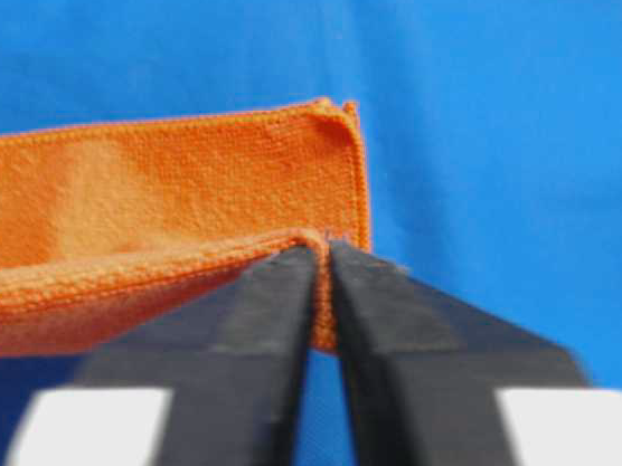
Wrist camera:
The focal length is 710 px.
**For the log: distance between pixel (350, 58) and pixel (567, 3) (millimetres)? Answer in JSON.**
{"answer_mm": 93}

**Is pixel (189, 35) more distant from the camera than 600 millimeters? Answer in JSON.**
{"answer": false}

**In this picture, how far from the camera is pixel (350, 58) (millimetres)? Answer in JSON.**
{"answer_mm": 278}

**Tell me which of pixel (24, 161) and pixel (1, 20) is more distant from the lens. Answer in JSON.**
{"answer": "pixel (1, 20)"}

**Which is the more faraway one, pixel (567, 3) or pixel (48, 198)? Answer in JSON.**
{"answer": "pixel (567, 3)"}

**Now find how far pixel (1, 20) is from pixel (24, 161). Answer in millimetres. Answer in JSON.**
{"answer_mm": 77}

